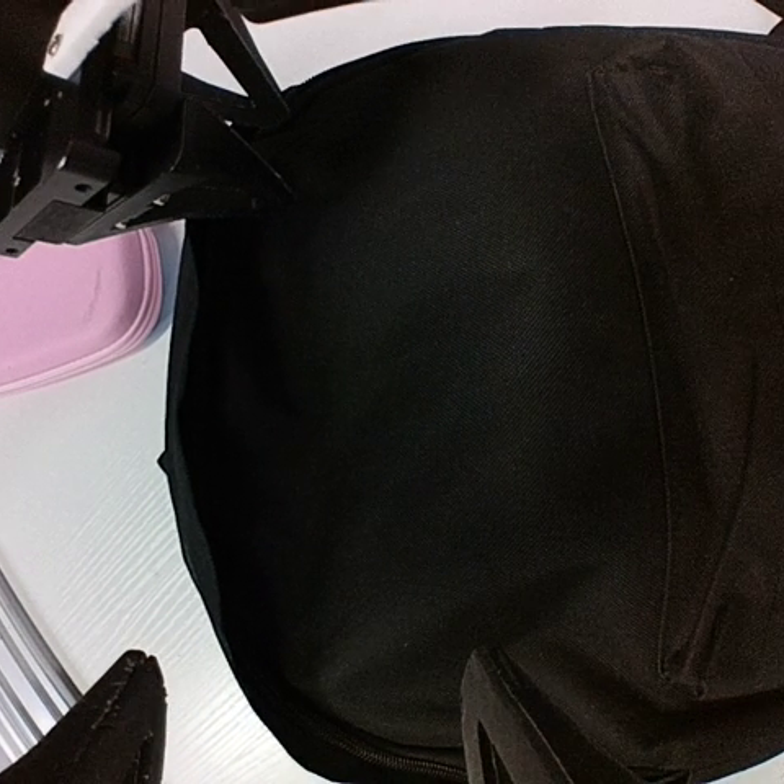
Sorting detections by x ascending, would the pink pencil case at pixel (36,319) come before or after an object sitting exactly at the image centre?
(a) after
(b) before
b
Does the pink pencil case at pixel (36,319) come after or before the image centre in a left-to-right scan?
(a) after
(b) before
b
